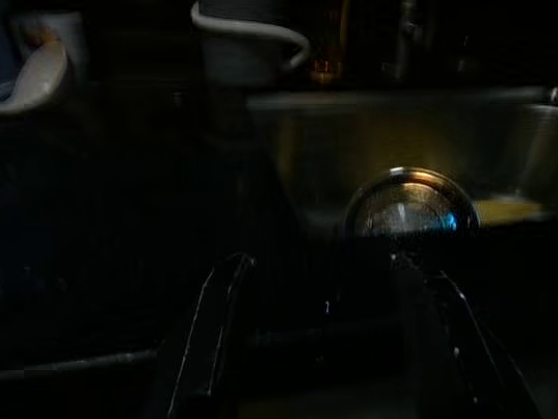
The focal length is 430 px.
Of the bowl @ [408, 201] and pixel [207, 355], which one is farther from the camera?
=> My answer is the bowl @ [408, 201].
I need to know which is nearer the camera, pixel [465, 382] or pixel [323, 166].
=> That's pixel [465, 382].
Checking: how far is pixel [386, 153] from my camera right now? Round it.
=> Depth: 65 centimetres.
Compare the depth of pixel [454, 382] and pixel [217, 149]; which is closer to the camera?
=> Pretty sure it's pixel [454, 382].
